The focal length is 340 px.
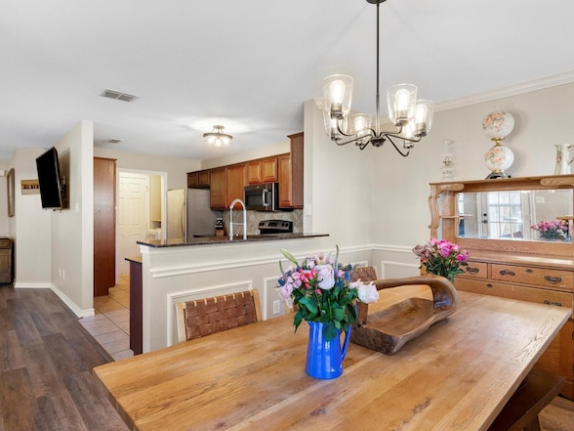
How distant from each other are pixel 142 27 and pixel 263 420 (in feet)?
7.14

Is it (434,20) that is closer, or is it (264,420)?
(264,420)

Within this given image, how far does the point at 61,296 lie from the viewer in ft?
16.2

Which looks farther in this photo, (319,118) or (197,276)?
(319,118)

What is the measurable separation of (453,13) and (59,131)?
4.75 m

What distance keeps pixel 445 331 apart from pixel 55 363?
3.08 meters

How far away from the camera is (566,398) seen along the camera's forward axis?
229 centimetres

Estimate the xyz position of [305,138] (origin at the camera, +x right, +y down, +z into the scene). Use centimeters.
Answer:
(18, -78, 338)

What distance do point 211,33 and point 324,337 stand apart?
193 centimetres

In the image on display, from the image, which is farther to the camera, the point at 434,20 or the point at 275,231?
the point at 275,231

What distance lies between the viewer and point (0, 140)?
4990 mm

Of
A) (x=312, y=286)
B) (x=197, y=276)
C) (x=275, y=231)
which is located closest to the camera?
(x=312, y=286)

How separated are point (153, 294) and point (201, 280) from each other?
0.37 m

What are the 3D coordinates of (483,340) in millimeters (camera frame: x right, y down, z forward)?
(816, 517, 1390)

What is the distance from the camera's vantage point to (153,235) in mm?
6941

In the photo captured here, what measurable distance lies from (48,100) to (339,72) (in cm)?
279

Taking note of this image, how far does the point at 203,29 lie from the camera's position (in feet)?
6.73

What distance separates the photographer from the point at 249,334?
1456mm

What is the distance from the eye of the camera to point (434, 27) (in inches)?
79.5

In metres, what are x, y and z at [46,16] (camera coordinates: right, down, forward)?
(-1.35, -1.12, 1.90)

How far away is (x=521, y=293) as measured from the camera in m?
2.45

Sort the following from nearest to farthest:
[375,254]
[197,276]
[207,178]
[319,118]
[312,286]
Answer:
[312,286] → [197,276] → [319,118] → [375,254] → [207,178]

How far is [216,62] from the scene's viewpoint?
2489 mm
